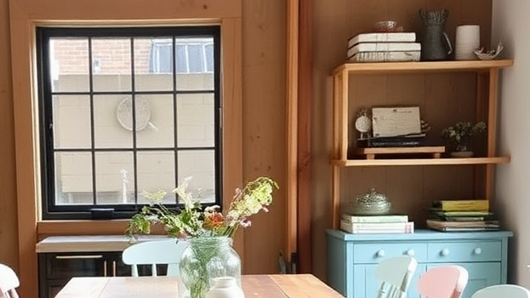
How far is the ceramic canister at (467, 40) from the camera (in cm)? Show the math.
Opposite edges: (467, 24), (467, 60)
Real size: about 19.4 cm
Size in pixels = 60 - 24 = 36 px
Focal length: about 910 px
Depth = focal length * real size / size in pixels = 910 * 19.4 / 36 = 490.4 cm
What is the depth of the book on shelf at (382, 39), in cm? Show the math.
Opposite edges: (347, 42), (416, 39)
Real size: about 36.8 cm
Size in pixels = sqrt((416 - 347)^2 + (42 - 39)^2) = 69 px
Depth = focal length * real size / size in pixels = 910 * 36.8 / 69 = 485.3 cm
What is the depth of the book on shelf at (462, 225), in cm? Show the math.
Opposite edges: (426, 226), (499, 222)
Real size: about 39.2 cm
Size in pixels = sqrt((499 - 426)^2 + (226 - 222)^2) = 73 px
Depth = focal length * real size / size in pixels = 910 * 39.2 / 73 = 488.7 cm
